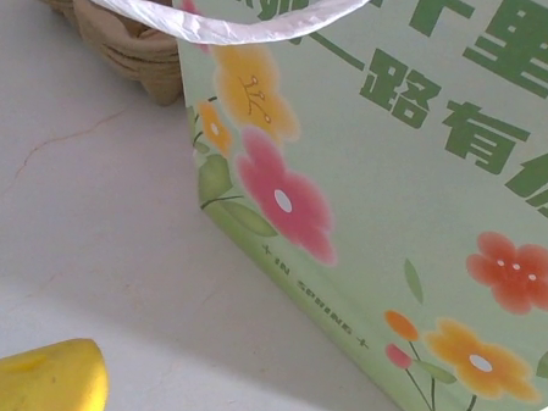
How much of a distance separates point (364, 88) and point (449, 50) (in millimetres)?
35

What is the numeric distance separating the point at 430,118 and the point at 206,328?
7.54 inches

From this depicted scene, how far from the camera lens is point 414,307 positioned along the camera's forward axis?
189 millimetres

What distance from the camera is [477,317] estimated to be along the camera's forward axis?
162 millimetres

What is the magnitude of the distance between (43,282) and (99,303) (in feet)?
0.116

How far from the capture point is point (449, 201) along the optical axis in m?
0.141

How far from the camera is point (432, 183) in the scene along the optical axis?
5.62 inches

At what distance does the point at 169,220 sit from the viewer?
31.7 centimetres

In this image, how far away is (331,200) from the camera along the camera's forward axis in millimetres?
193

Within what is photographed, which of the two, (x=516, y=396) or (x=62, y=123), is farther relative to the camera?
(x=62, y=123)

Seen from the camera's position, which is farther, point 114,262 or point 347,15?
point 114,262

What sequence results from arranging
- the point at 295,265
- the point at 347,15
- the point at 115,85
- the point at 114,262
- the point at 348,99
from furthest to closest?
the point at 115,85 > the point at 114,262 > the point at 295,265 > the point at 348,99 > the point at 347,15

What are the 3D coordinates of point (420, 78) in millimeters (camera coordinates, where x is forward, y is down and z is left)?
(125, -34, -40)

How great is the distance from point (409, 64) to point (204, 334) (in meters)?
0.200

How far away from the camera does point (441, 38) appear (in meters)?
0.113

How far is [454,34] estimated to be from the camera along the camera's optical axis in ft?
0.360

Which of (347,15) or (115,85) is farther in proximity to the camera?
(115,85)

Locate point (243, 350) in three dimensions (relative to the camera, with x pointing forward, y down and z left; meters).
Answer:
(0.271, 0.080, 0.016)

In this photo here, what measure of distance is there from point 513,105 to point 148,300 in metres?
0.232

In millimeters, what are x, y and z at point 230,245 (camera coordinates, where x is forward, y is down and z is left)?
(309, 25, 27)

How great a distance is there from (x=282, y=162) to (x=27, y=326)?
0.563 feet

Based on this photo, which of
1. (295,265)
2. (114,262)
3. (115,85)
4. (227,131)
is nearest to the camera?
(227,131)

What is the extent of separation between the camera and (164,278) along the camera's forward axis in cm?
29.3
